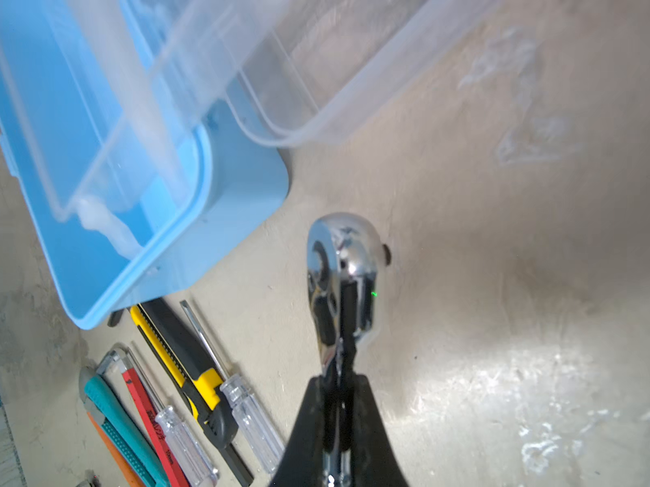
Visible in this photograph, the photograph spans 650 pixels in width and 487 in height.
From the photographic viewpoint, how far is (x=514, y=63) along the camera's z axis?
0.386ft

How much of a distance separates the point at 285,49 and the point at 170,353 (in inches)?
9.24

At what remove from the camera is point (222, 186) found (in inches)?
4.77

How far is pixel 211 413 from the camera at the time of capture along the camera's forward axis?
209 mm

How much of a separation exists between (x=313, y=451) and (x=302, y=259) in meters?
0.121

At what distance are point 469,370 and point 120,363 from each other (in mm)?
319

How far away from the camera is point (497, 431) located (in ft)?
0.439

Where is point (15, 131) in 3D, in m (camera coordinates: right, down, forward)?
(-0.220, -0.075, 0.204)

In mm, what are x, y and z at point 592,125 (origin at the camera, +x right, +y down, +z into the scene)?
(110, -46, 107)

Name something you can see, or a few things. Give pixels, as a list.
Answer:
- chrome ratchet (341, 270)

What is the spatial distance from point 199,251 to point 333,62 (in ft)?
0.424

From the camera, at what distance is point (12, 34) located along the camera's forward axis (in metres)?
0.234

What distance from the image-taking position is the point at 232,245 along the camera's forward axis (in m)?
0.192

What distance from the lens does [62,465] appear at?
1.297 ft

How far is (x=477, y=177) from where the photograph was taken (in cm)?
12.8

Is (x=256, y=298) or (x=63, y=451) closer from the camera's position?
(x=256, y=298)

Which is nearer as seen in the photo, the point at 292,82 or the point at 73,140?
the point at 292,82
